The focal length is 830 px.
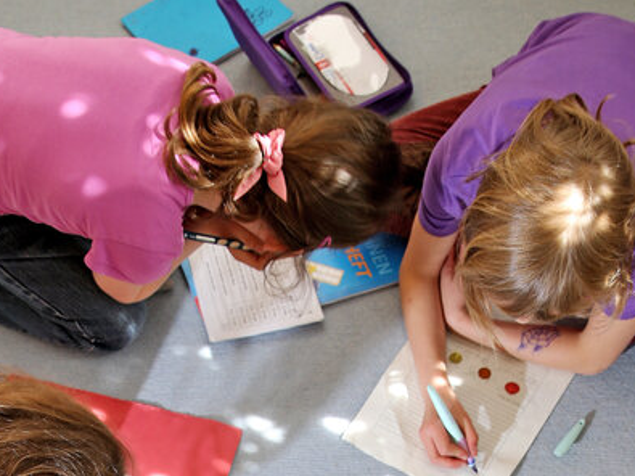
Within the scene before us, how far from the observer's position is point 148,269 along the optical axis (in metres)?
1.02

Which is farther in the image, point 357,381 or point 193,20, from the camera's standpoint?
point 193,20

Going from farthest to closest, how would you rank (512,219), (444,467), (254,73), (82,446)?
1. (254,73)
2. (444,467)
3. (512,219)
4. (82,446)

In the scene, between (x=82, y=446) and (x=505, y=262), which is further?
(x=505, y=262)

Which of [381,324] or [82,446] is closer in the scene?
[82,446]

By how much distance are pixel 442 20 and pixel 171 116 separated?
2.85ft

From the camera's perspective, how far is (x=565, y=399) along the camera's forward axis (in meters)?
1.23

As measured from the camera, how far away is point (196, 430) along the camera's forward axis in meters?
1.21

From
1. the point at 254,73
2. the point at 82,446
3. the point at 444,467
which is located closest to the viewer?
the point at 82,446

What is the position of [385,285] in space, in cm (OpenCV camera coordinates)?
(11, 8, 134)

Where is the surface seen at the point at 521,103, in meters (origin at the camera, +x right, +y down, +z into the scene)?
(0.24, -0.16, 1.00)

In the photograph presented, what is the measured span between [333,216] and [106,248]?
0.29 metres

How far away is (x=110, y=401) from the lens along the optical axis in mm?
1249

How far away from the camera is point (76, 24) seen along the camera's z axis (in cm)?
169

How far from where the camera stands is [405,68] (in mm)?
1574

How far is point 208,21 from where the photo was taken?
1.65 meters

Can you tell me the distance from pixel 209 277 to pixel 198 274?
2cm

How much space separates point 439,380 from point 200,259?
435mm

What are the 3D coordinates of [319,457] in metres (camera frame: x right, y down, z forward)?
(0.00, 0.32, 1.19)

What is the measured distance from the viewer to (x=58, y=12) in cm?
172

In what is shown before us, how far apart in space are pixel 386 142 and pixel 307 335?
0.44 metres

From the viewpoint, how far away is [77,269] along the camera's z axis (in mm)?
1236

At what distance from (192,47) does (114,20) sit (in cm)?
21
